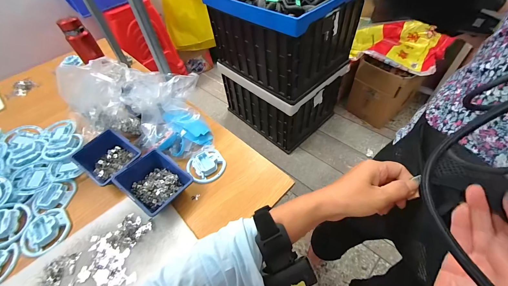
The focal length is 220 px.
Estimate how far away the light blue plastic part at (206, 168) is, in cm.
58.3
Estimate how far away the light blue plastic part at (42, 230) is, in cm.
50.9
